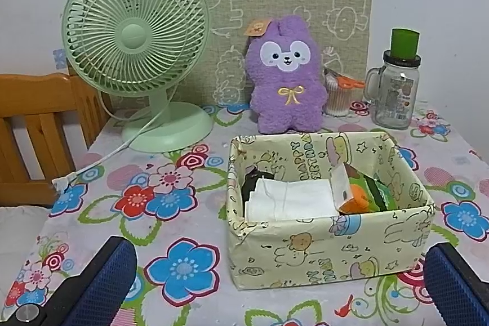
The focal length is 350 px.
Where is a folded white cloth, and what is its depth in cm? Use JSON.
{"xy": [291, 201], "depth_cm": 32.3}
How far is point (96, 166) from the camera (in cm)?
51.7
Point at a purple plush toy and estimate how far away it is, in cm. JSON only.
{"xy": [287, 83], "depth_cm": 59.6}
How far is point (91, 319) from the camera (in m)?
0.072
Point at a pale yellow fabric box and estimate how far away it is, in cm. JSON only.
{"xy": [330, 249], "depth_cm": 30.3}
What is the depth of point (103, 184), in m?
0.478
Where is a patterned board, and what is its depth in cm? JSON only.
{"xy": [330, 12], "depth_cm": 65.9}
